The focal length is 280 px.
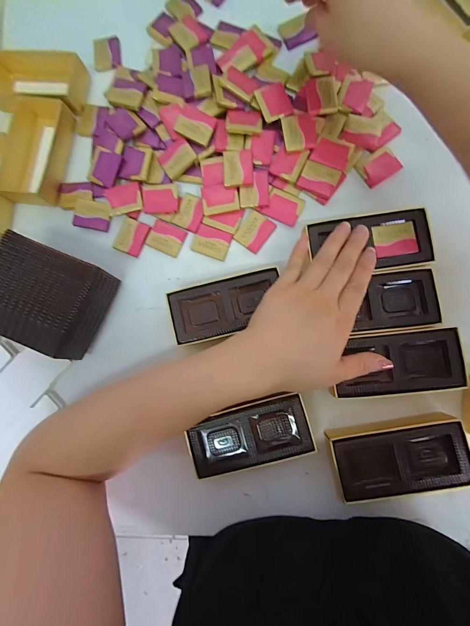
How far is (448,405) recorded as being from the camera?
28.0 centimetres

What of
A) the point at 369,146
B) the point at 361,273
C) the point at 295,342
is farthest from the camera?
the point at 369,146

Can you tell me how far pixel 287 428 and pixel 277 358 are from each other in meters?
0.080

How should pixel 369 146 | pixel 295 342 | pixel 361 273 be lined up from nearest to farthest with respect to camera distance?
pixel 295 342 < pixel 361 273 < pixel 369 146

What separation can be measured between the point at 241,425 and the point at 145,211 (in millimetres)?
251

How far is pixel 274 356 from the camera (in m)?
0.227

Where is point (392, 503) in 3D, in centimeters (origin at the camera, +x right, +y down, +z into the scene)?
(15.3, 18.5, 27.5)

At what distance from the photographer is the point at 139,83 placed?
1.092 feet

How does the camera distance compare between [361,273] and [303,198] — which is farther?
[303,198]

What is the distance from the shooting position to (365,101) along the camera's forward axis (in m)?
0.310

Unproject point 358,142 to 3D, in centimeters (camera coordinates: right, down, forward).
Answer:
(13.4, -18.5, 30.8)

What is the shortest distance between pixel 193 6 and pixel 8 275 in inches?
15.11

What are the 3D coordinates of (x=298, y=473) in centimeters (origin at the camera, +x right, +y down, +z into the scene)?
(6.3, 16.1, 28.4)

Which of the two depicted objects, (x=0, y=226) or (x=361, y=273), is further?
(x=0, y=226)

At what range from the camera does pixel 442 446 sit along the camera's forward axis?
25.0 cm

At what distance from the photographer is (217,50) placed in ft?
1.105

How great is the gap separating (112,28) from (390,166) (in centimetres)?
59.8

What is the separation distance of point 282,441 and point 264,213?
0.234 meters

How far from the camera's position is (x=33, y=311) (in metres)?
0.260

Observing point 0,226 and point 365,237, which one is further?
point 0,226

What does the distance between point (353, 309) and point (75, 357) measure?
27.4 cm

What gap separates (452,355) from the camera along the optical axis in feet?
0.832

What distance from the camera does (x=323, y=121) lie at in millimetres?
309
